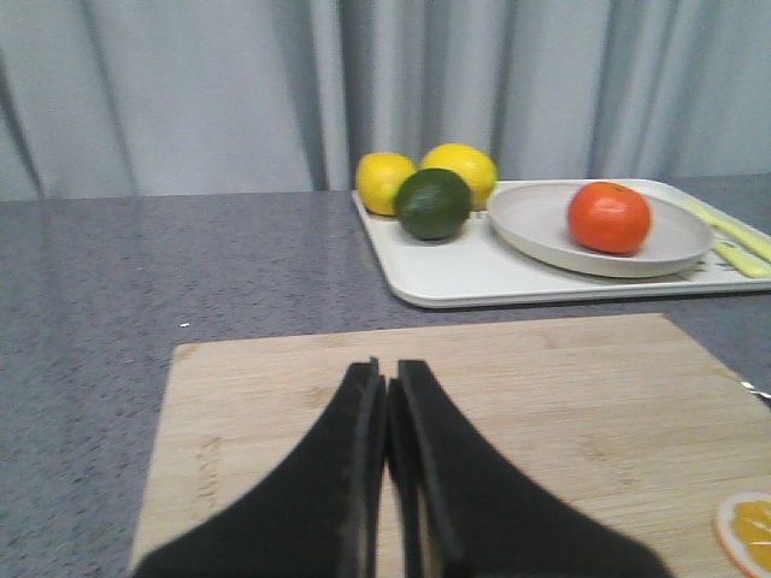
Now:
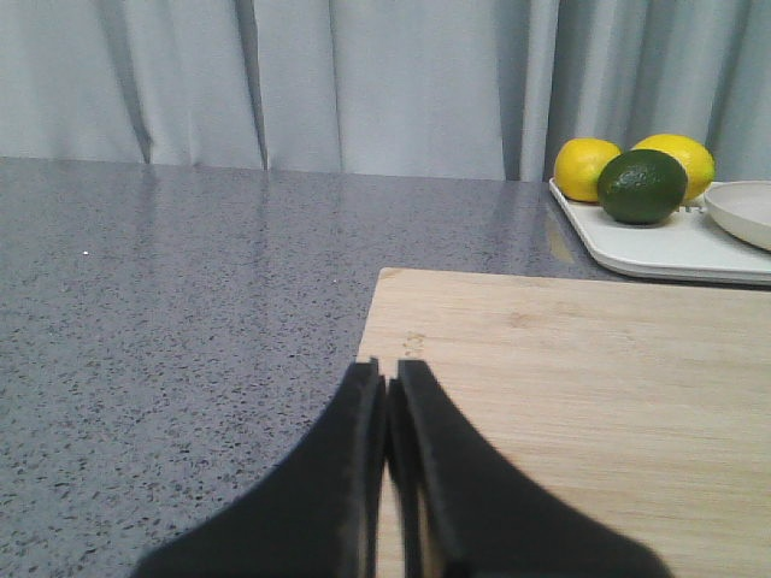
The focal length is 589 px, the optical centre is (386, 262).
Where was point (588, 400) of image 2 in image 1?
hidden
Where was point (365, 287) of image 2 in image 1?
[163, 364]
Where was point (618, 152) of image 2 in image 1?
[411, 169]
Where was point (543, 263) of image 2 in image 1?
[349, 301]
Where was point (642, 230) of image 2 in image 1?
[437, 248]
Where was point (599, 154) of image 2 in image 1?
[394, 172]
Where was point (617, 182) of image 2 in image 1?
[410, 206]
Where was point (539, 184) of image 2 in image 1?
[346, 194]
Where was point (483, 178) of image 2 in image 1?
[290, 191]
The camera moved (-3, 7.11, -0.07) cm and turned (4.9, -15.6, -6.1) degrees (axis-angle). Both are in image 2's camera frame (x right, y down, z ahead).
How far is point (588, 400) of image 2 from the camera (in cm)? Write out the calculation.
Same point in image 1: hidden, so can't triangulate
Depth: about 25.2 cm
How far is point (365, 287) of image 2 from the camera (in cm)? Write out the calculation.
Same point in image 1: (163, 364)
Lens distortion: small
Corrected for the turn = (163, 364) rotated by (-4.9, 15.6, 6.1) degrees = (319, 394)
Disparity in y = 394 - 287 = 107 px
Pixels from centre = 394 - 262 = 132 px
Depth = (focal length * move down - pixels from centre * move ahead) / disparity = (589 * 7.11 - 132 * (-0.07)) / 107 = (4187.79 - (-9.24)) / 107 = 4197.03 / 107 = 39.2 cm
